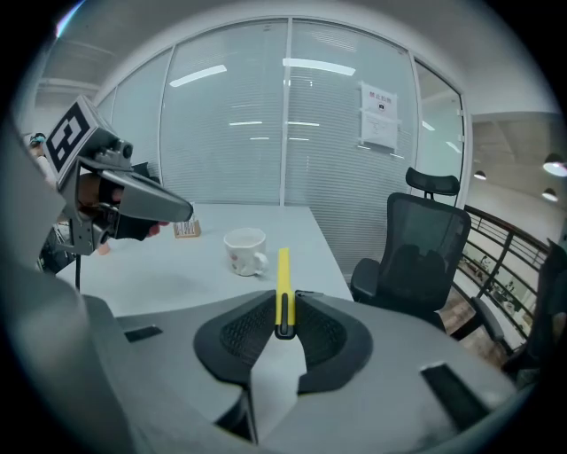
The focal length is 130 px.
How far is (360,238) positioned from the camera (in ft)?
3.541

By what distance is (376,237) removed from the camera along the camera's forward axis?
107.0cm

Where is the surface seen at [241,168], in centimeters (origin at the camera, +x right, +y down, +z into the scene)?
(-30.5, -40.1, 90.4)

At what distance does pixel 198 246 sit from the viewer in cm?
41.6

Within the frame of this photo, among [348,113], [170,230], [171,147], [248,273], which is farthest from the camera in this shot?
[171,147]

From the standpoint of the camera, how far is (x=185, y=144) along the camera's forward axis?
836 millimetres

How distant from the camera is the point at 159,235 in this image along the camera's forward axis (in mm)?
468

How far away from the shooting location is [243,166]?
89.7 centimetres

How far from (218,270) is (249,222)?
35.6cm

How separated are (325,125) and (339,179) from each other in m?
0.397

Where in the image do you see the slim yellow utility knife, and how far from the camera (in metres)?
(282, 265), 0.140 metres

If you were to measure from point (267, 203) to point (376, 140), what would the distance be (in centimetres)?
95.1

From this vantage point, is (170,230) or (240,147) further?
(240,147)

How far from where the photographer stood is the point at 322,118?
76.0 cm

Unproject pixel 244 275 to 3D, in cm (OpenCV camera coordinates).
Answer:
(-9.3, 12.3, 30.6)

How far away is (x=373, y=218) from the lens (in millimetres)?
1009

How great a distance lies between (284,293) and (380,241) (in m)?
1.330

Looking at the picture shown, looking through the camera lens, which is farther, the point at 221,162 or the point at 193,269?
the point at 221,162
